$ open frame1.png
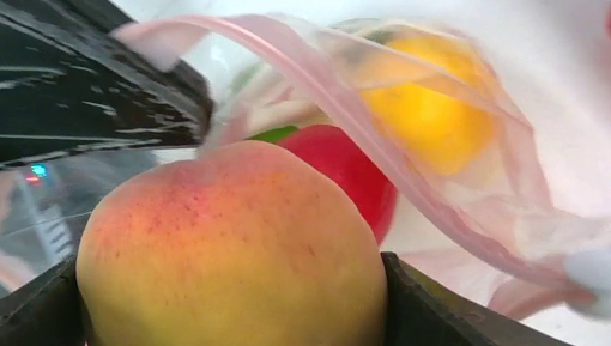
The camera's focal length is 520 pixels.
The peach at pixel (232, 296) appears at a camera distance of 0.104 m.
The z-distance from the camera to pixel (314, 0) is 0.443 m.
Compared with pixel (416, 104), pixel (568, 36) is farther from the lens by 0.111 m.
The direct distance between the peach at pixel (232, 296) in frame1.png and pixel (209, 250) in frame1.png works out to 0.011 m.
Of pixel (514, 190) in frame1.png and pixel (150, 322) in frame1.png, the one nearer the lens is pixel (150, 322) in frame1.png.
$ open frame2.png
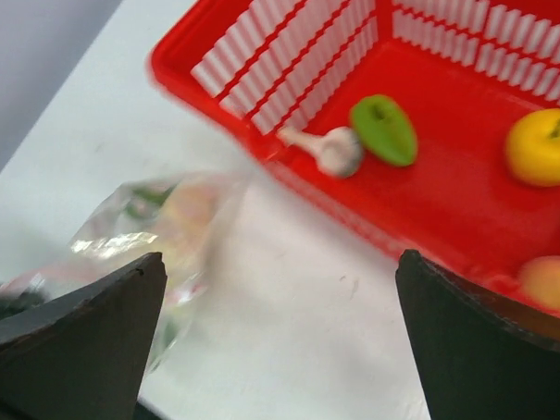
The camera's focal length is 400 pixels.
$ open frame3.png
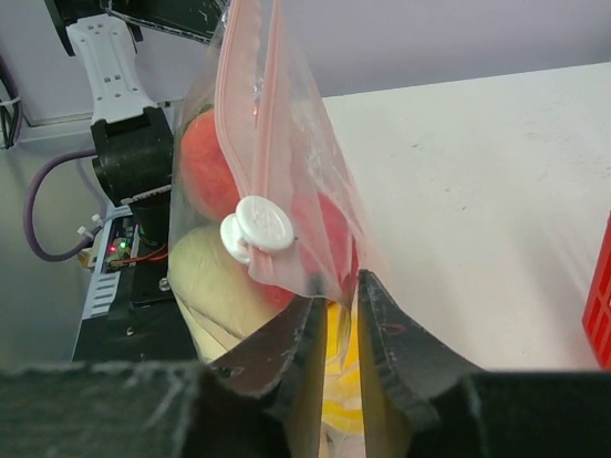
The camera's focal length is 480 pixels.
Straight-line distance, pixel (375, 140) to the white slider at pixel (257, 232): 0.532 m.
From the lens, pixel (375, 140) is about 0.643 m away.
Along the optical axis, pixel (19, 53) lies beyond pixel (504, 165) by 0.113 m.
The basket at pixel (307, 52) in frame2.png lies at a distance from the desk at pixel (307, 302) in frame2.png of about 0.282 m.
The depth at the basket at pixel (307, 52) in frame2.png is 0.445 m.
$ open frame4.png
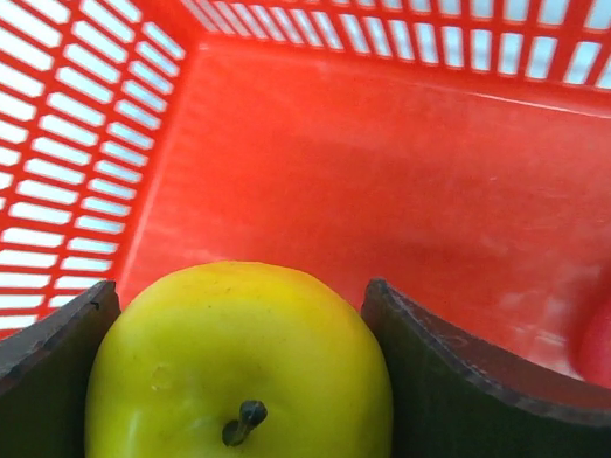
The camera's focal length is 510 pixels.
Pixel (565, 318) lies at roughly 0.278 m from the camera.
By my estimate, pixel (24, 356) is 0.083 m from the camera.
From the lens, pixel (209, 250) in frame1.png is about 0.106 m away.
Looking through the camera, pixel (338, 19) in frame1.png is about 0.432 m away.
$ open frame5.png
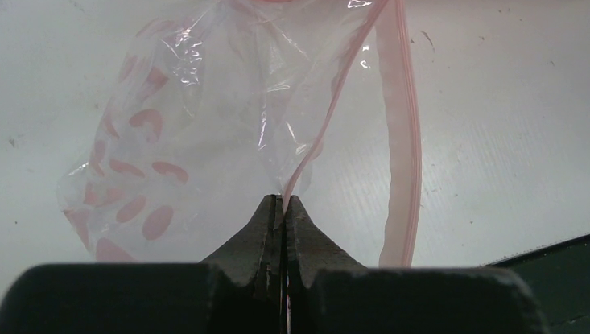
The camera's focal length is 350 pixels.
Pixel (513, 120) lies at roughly 0.345 m from the camera.
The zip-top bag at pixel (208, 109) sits 0.346 m from the camera.
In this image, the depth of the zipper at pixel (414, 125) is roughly 0.348 m.
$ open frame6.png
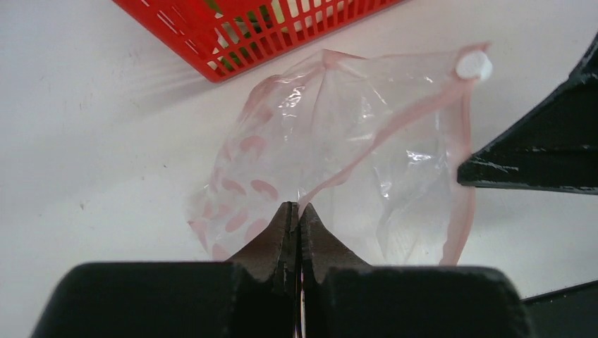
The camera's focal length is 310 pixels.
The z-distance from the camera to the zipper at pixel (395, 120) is 0.364 m.
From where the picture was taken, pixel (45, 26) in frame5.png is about 0.378 m away.
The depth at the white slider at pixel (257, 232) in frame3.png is 0.137 m.
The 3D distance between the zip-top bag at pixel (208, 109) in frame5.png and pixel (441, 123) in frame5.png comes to 0.232 m.
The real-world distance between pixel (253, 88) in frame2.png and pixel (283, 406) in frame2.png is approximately 0.338 m.
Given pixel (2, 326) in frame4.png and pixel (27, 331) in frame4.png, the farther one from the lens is pixel (2, 326) in frame4.png.
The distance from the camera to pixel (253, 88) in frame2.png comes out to 0.413 m.
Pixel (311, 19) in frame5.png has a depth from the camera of 0.352 m.
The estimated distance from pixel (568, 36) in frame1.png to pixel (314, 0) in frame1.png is 0.189 m.
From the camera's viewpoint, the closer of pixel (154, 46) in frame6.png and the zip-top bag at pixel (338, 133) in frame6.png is the zip-top bag at pixel (338, 133) in frame6.png.
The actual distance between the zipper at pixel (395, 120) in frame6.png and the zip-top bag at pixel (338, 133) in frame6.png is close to 0.070 m.
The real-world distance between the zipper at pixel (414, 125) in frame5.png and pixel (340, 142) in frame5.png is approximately 0.075 m.
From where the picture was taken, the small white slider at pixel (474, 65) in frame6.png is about 0.381 m away.
